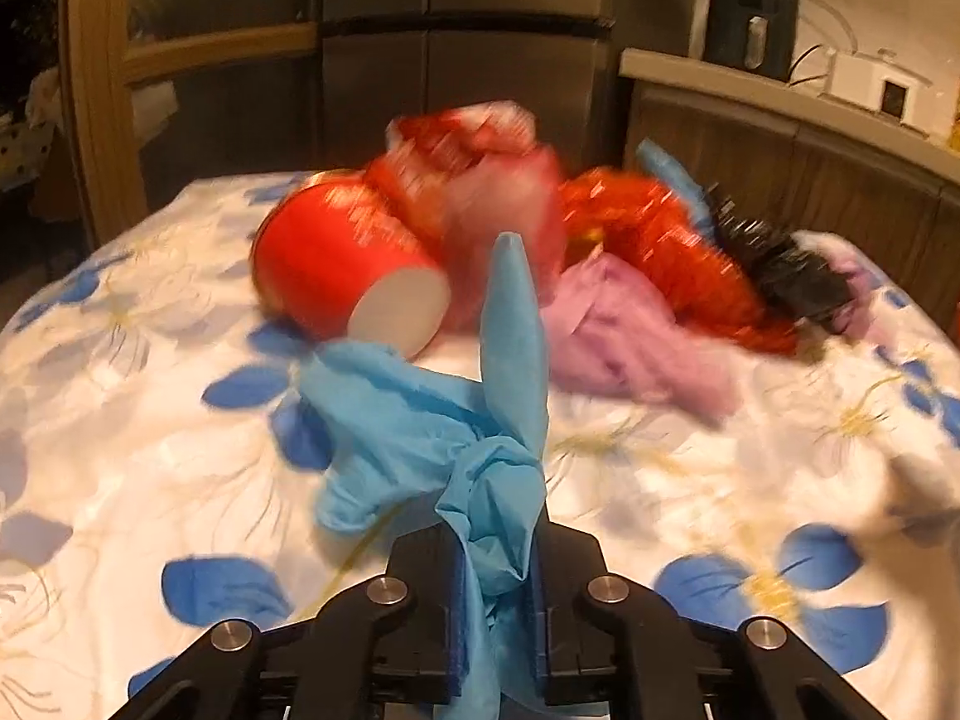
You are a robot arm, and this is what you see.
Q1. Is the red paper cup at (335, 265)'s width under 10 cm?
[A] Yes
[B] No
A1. A

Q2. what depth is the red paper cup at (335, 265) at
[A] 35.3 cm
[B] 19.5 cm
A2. B

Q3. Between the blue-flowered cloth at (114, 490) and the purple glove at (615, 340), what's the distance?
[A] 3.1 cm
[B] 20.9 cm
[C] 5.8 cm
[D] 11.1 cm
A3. B

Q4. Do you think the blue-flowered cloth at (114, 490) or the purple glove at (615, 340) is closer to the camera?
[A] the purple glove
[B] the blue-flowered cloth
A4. B

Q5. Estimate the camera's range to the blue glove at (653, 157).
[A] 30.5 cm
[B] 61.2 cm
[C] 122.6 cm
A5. A

